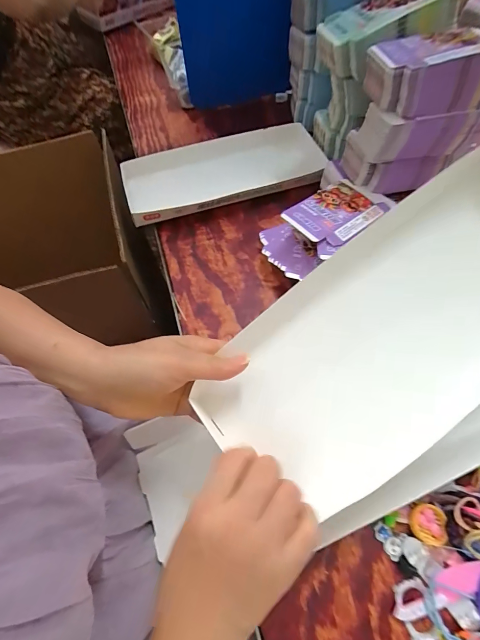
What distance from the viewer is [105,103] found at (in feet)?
2.64

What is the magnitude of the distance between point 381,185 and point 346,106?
141 millimetres

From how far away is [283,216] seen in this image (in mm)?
423

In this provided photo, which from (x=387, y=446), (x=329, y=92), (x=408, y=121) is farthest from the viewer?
(x=329, y=92)

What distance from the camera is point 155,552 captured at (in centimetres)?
32.4

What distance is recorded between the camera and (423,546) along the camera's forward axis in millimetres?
300

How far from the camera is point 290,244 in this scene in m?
0.46

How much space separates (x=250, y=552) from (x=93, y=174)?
30.42 inches

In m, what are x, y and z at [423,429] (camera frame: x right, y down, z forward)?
(0.139, 0.083, 0.248)

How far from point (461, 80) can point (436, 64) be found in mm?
35

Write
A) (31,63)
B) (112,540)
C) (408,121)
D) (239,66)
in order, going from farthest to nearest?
(31,63)
(239,66)
(408,121)
(112,540)

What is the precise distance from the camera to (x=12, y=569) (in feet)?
0.58

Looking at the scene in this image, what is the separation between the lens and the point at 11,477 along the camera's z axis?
19.5 cm

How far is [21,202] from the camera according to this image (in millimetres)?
744

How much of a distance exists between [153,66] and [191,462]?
2.856ft

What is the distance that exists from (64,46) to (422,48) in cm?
82.3

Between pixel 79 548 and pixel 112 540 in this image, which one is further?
pixel 112 540

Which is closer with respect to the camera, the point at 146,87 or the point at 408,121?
the point at 408,121

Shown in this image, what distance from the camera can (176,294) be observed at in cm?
46.8

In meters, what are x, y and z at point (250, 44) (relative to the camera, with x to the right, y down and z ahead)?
(0.013, -0.339, 0.402)

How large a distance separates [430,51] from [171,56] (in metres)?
0.59

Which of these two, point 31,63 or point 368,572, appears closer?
point 368,572

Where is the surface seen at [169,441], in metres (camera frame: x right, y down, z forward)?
(-0.078, 0.134, 0.362)
